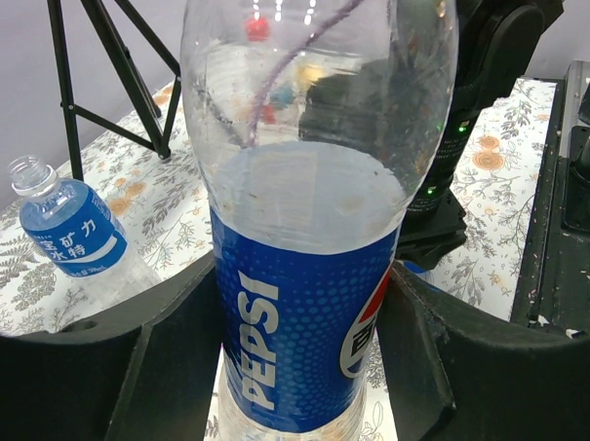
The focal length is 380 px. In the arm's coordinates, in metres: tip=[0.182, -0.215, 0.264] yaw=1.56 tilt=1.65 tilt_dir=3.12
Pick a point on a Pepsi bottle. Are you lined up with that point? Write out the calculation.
Pepsi bottle: pixel (294, 218)
Spot straight below the gripper: (339, 433)
Error right in the picture ≈ 0.006 m (measured in the arm's xy plane; from this camera angle, the point appears left of the landing spot)
Error up in the picture ≈ -0.036 m (measured in the arm's xy plane; from this camera angle, the point appears above the landing spot)
Picture right, in the arm's axes = (cos(yaw), sin(yaw)) = (cos(1.56), sin(1.56)) = (0.011, 1.000)
Picture up, in the arm's axes = (-sin(yaw), cos(yaw)) = (-1.000, 0.011)
Move = error right * picture right + error up * picture up = 0.006 * (0.011, 1.000) + (-0.036) * (-1.000, 0.011) = (0.036, 0.006) m
Goal = tip + move = (0.182, -0.215) + (0.036, 0.006) = (0.218, -0.209) m
Distance to move = sqrt(0.036^2 + 0.006^2) = 0.036 m
Lined up (within 0.02 m)? 0.036 >= 0.02, so no
